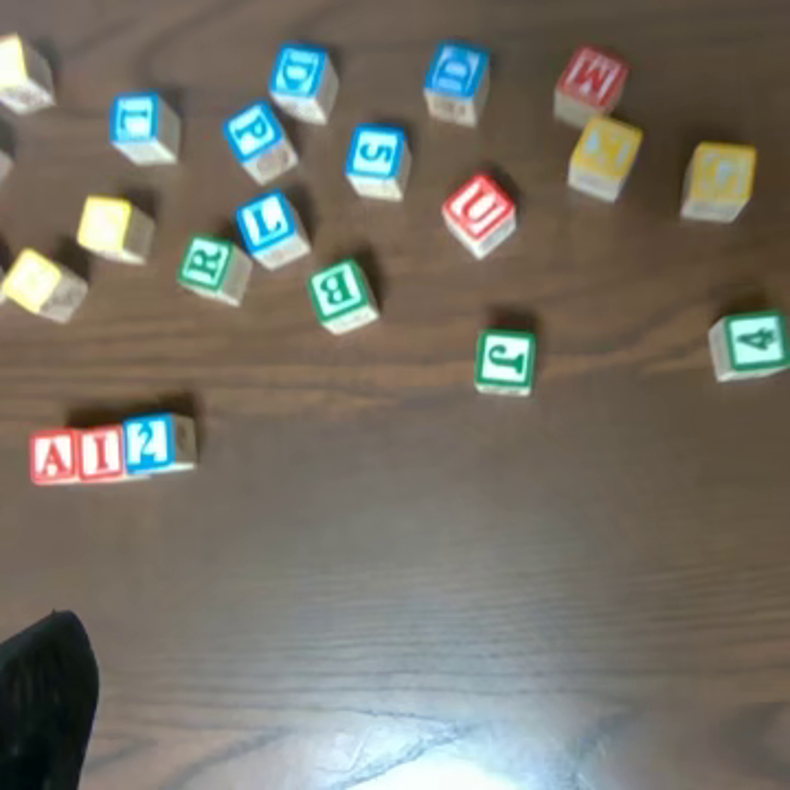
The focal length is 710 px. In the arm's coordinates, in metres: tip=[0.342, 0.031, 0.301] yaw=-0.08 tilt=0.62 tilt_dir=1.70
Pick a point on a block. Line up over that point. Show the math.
Block: pixel (479, 209)
Spot straight below the gripper: (513, 551)
Error right in the image ≈ -0.016 m
Error up in the image ≈ 0.187 m
Image right, in the arm's axes = (cos(yaw), sin(yaw)) = (cos(-0.08), sin(-0.08)) = (0.997, -0.080)
Image up, in the arm's axes = (-sin(yaw), cos(yaw)) = (0.080, 0.997)
Move = error right · image right + error up · image up = -0.016 · (0.997, -0.080) + 0.187 · (0.080, 0.997) = (-0.001, 0.188) m
New position = tip + move = (0.342, 0.031) + (-0.001, 0.188) = (0.341, 0.219) m
Length of the move = √((-0.001)² + 0.188²) = 0.188 m
Lined up before the move (within 0.02 m)? 0.188 ≥ 0.02, so no
